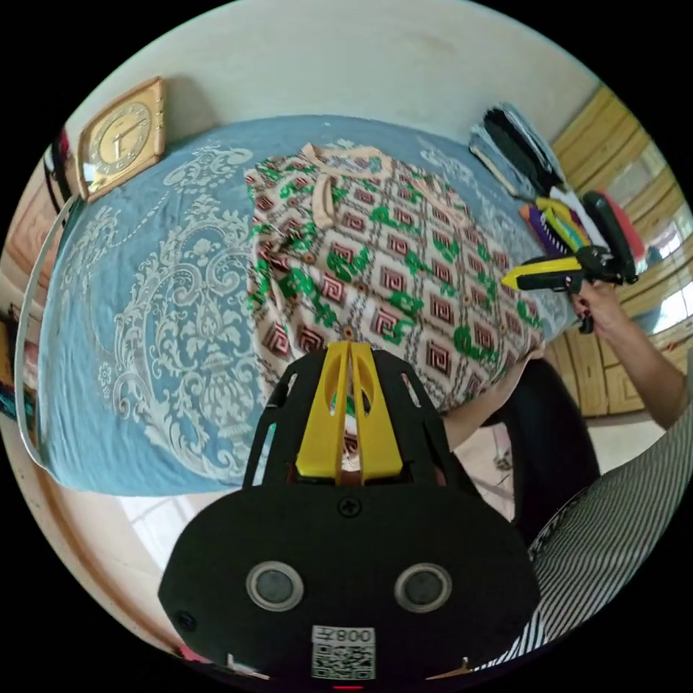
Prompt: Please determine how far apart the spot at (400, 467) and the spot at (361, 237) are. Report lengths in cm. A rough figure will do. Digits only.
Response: 31

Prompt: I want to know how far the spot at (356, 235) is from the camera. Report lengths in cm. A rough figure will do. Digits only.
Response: 29

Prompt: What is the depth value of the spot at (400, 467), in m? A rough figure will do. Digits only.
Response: 0.06

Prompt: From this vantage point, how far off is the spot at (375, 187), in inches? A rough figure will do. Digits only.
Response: 13

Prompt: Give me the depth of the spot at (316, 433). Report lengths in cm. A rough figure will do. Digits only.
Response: 7

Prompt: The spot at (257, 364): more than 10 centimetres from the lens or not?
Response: yes

